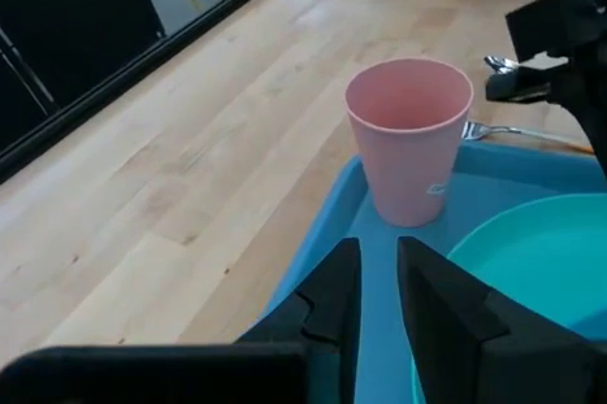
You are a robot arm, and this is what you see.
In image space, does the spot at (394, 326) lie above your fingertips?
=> No.
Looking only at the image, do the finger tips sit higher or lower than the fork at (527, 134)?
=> Lower.
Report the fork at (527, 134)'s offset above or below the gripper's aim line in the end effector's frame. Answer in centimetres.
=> 3.7 cm down.
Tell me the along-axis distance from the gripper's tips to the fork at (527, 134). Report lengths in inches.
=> Approximately 10.7 in.
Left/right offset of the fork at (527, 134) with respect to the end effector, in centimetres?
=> 16.2 cm to the right.
